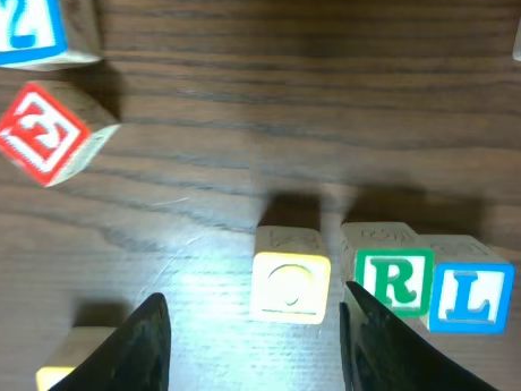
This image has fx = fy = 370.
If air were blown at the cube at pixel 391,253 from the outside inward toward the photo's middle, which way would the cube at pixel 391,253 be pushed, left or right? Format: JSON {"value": "left"}
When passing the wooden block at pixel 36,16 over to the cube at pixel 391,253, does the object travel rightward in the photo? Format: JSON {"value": "yes"}
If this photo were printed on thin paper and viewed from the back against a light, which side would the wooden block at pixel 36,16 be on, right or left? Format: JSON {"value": "right"}
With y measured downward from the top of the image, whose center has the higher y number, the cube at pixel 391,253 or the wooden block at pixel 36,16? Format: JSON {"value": "the cube"}
